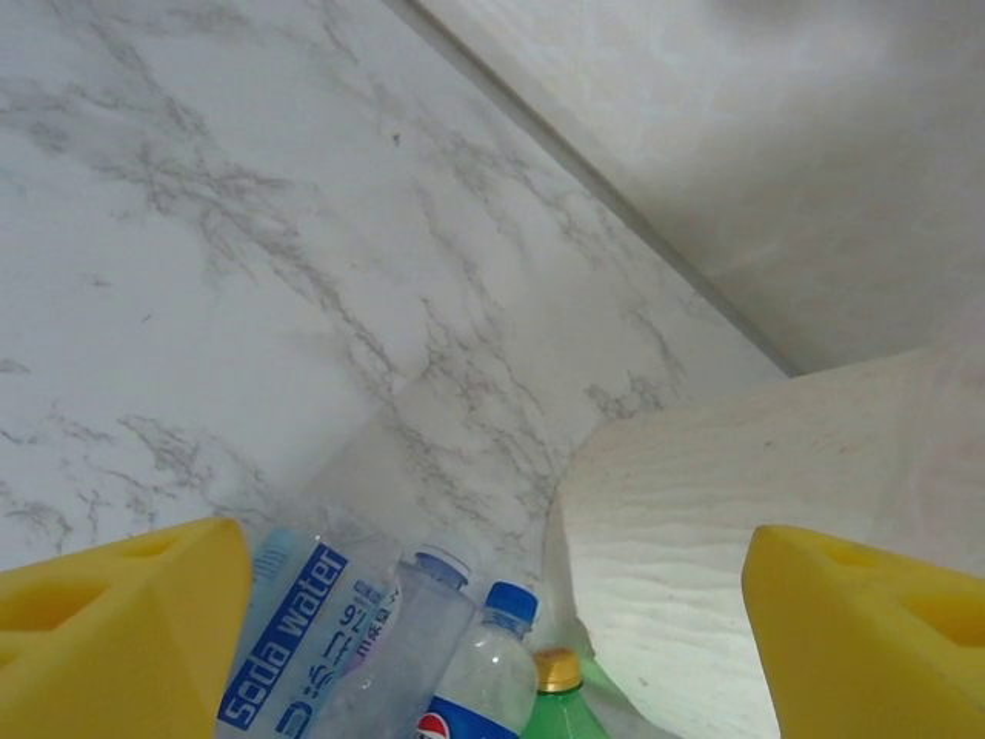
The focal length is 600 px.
Prompt: On which side of the gripper does the blue label at (251, 685) appear in the picture, right or left?
Response: left

Prompt: To bring the blue cap at (508, 599) over to the green bottle at (562, 715), does the robot need to move it down or up in the image?
Response: down

Prompt: To end up at the blue cap at (508, 599), should the blue label at (251, 685) be nudged left or right?
Response: right

Prompt: Does the gripper lie to the right of the green bottle at (562, 715) in the frame? (Y/N)
Response: N

